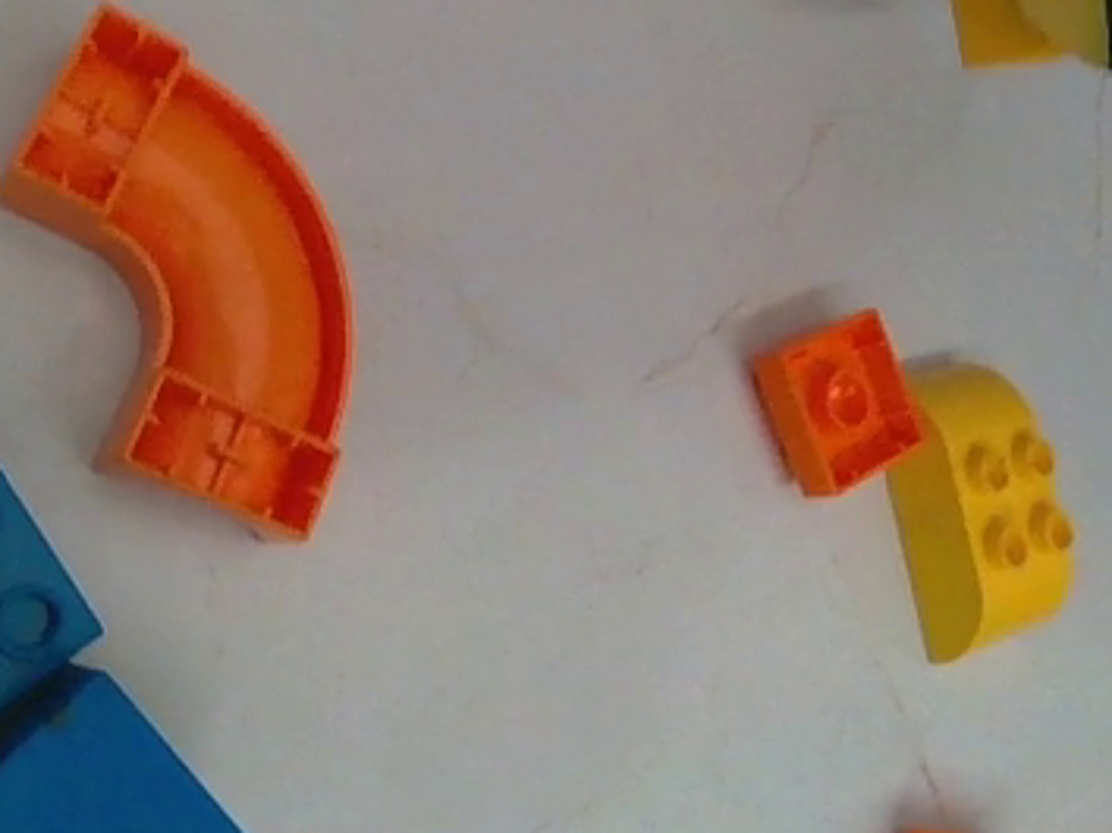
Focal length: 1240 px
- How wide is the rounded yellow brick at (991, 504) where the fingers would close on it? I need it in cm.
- Roughly 3.7 cm
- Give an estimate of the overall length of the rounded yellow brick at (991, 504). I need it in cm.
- Roughly 6.1 cm
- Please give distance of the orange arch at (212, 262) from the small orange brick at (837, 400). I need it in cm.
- Roughly 14.0 cm
